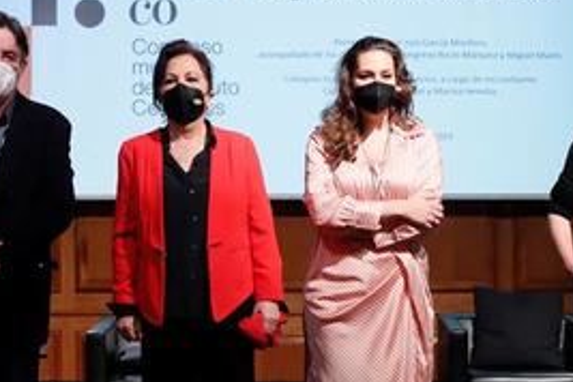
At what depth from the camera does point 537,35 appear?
6.32 metres

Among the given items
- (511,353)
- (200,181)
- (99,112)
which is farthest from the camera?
(99,112)

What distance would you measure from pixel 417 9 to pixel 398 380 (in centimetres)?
332

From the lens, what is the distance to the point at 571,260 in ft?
11.5

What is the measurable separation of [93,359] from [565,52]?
9.85 ft

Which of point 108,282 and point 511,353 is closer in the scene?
point 511,353

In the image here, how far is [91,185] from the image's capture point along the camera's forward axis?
20.7ft

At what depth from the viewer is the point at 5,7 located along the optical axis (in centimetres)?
628

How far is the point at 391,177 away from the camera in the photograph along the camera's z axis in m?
3.35

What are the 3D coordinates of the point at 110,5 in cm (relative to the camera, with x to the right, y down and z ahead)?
(-91, -96, 627)

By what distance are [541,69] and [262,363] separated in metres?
2.24

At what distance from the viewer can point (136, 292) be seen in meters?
3.27

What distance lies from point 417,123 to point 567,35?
3130mm

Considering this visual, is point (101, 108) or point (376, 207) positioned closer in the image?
point (376, 207)

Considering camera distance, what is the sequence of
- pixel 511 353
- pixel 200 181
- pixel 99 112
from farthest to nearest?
pixel 99 112 → pixel 511 353 → pixel 200 181

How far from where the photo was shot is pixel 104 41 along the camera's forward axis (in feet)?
20.6

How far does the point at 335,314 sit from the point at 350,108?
582 mm

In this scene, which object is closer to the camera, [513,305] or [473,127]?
[513,305]

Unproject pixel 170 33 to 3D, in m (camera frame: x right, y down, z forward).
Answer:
(-0.60, -0.81, 6.27)

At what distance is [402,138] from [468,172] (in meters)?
3.01

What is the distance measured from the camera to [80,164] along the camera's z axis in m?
6.30

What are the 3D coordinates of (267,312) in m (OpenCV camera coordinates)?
(-0.05, 0.33, 3.26)

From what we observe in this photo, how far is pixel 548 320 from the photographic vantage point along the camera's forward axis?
5.30m
